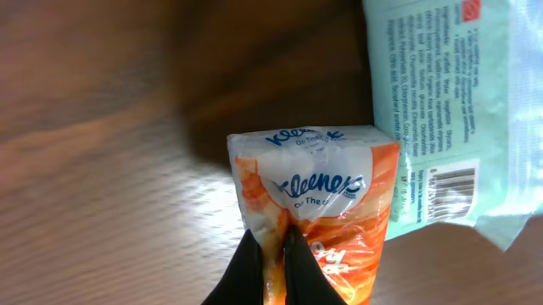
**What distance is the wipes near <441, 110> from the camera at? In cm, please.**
9.3 centimeters.

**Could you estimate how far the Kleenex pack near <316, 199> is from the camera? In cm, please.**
8.9 centimeters.

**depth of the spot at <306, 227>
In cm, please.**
9.1 centimeters.

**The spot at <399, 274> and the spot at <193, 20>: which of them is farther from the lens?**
The spot at <399, 274>.

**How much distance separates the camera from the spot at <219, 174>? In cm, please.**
10.6 centimeters.

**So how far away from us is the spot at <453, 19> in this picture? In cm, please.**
8.4 centimeters.

